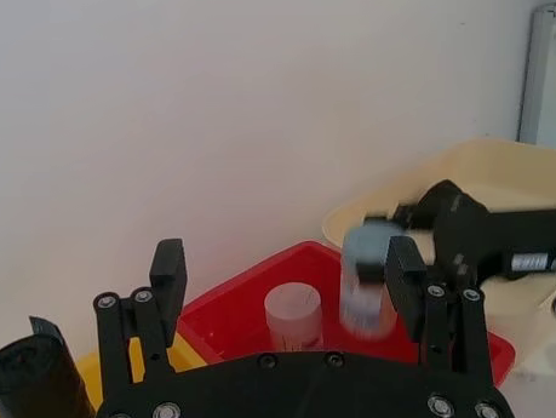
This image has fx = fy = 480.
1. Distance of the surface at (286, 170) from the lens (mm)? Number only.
580
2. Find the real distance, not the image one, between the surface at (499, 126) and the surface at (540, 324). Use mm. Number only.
565
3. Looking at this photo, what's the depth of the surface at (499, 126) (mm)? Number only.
882
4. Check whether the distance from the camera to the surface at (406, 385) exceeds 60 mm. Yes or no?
yes
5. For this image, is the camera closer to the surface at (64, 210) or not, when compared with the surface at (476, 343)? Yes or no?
no
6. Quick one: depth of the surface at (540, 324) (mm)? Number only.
411
